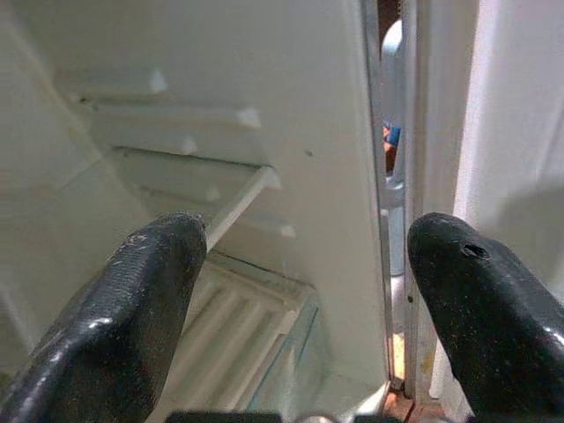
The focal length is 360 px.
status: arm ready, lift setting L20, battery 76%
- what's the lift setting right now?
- the lift setting is L20.
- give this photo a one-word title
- fridge
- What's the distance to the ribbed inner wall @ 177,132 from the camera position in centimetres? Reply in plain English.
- Approximately 32.3 cm.
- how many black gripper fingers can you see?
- two of them
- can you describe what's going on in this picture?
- the camera is looking into a pale, empty-looking compartment with ridges moulded into its side wall, a lot like the inside of a fridge. two shiny black gripper fingers reach in from the bottom corners. on the right there's a narrow gap beside a white panel, with a few colourful bits showing through it.
